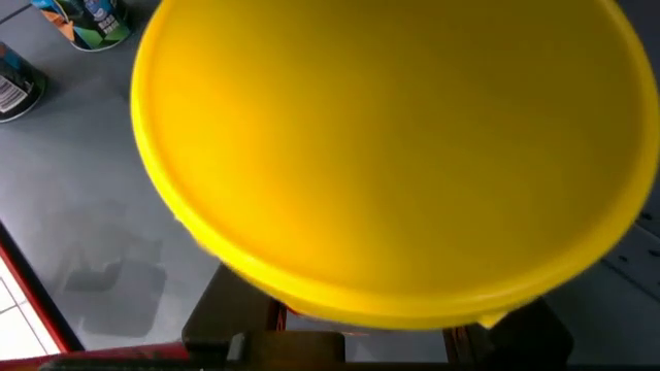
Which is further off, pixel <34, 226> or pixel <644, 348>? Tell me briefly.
Probably pixel <34, 226>.
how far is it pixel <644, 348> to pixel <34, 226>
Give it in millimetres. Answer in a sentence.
It's about 440 mm.
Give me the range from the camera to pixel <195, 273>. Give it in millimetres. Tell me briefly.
Maybe 247 mm.
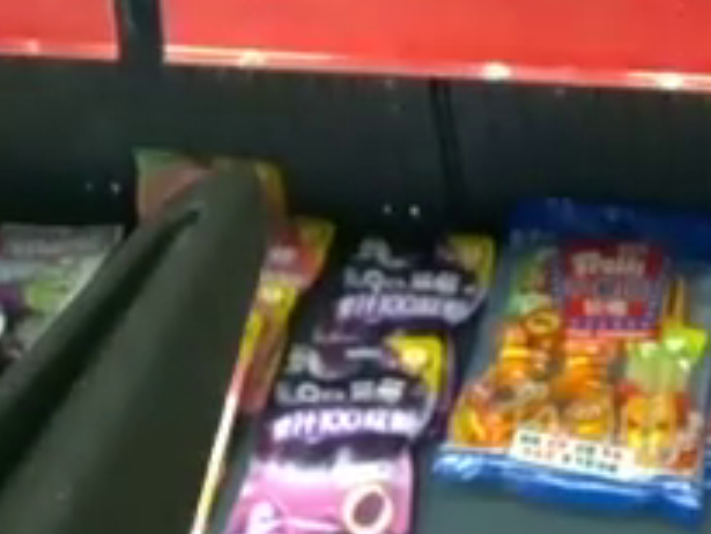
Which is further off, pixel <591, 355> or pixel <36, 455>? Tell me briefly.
Probably pixel <591, 355>.
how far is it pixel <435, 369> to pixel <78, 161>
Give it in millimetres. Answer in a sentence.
It's about 357 mm.
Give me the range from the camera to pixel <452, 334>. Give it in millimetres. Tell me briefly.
Maybe 766 mm.
